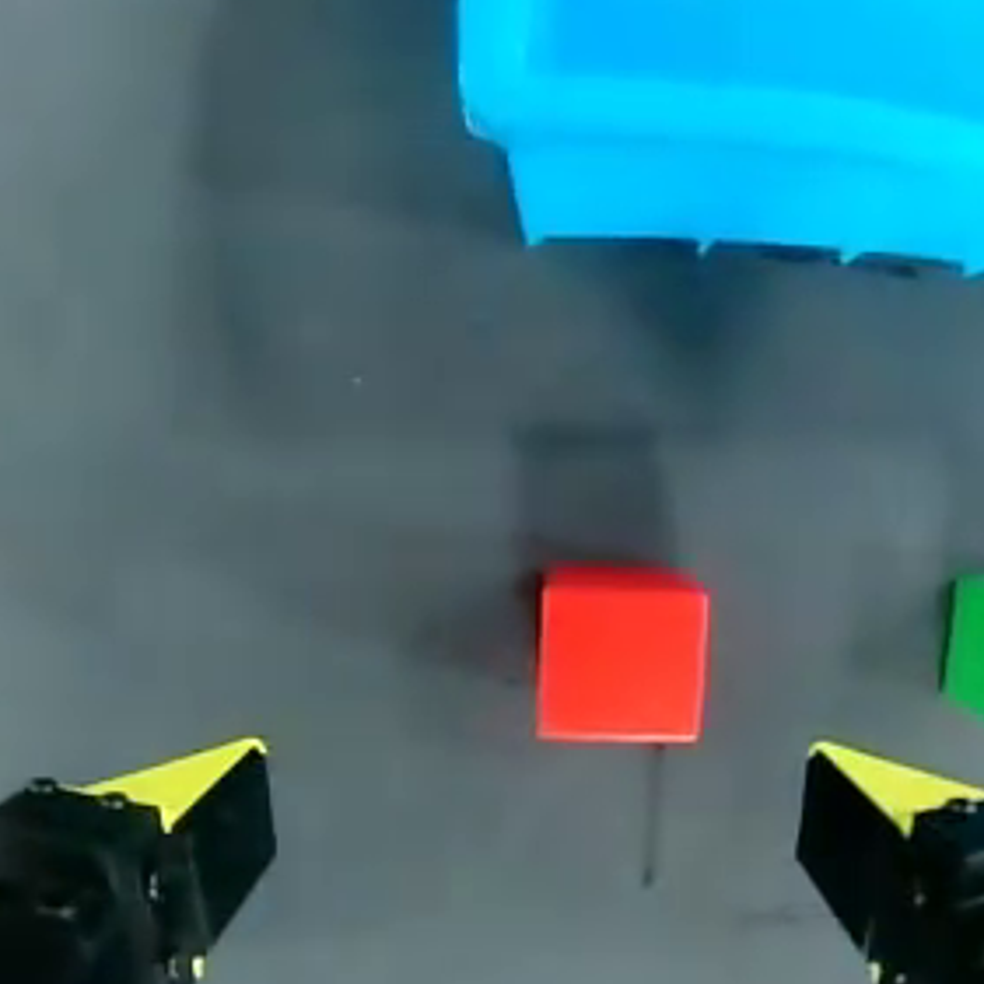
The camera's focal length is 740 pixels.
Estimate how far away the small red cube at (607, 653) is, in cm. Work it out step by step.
Actual size ≈ 3.0 cm
Endpoints: (541, 653), (705, 653)
Apparent size = 705 - 541 = 164 px
Depth = focal length * actual size / apparent size = 740 * 3.0 / 164 = 13.5 cm
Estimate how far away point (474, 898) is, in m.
0.157
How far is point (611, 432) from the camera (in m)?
0.156
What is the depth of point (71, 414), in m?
0.161
